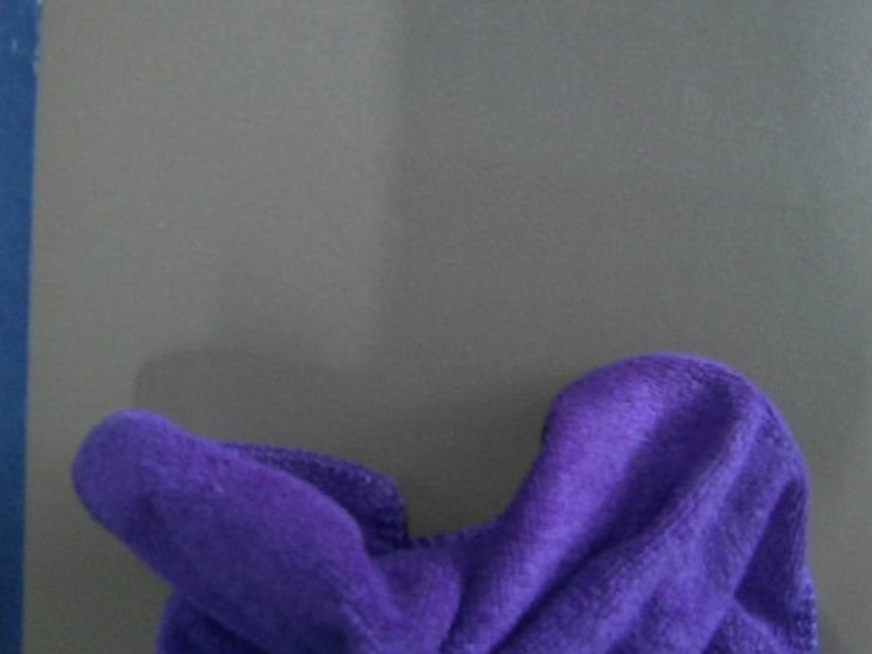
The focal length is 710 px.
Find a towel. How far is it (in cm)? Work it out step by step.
Pixel: (647, 545)
Edges: (90, 511), (806, 511)
Apparent size = 806 − 90 = 716 px
Real size ≈ 14.7 cm
Depth = focal length × real size / apparent size = 710 × 14.7 / 716 = 14.6 cm
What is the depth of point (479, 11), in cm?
16.0
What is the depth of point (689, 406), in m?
0.151
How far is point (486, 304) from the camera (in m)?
0.167
